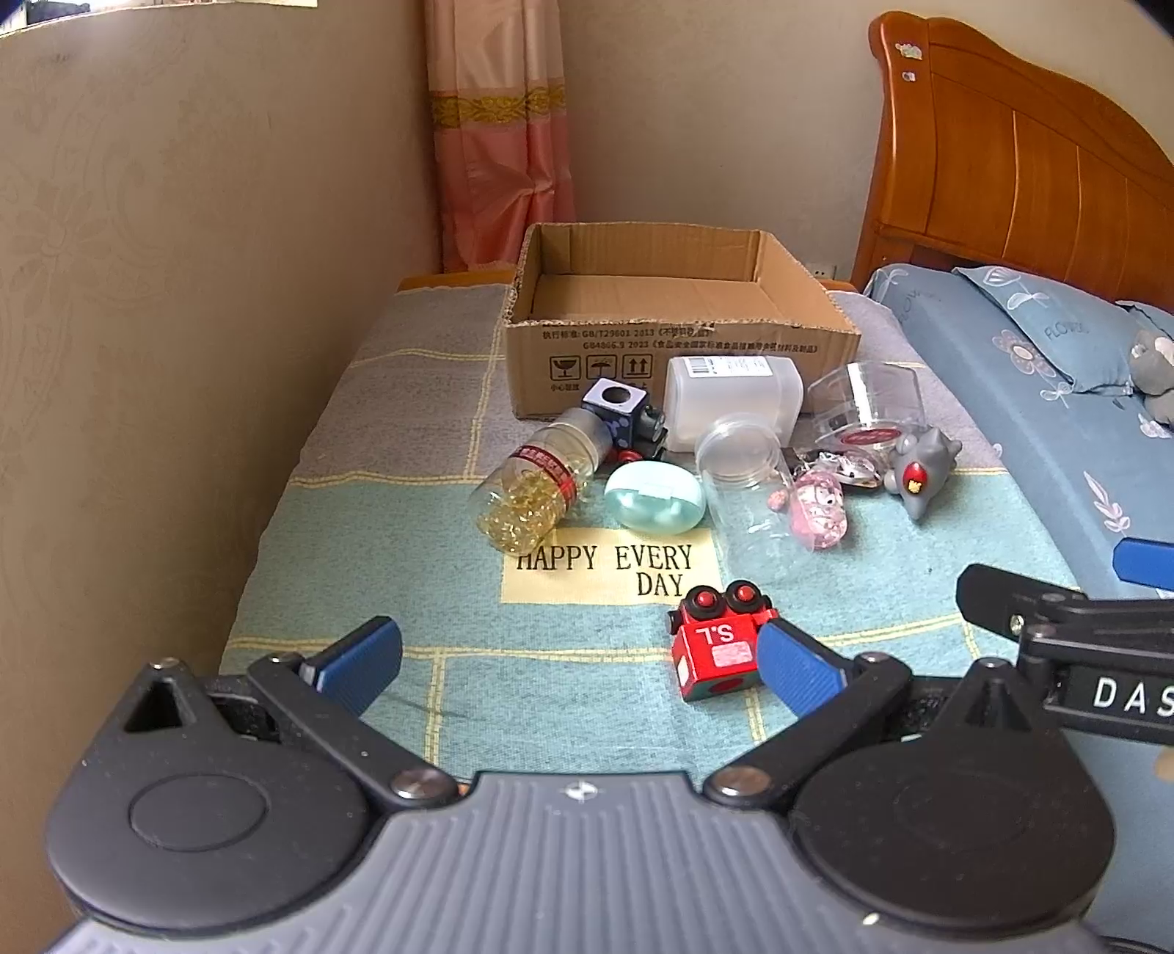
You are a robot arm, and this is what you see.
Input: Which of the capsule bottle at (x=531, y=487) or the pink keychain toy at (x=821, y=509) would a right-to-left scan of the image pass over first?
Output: the pink keychain toy
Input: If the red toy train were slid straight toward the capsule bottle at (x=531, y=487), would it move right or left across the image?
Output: left
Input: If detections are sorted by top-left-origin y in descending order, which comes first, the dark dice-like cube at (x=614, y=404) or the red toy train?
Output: the red toy train
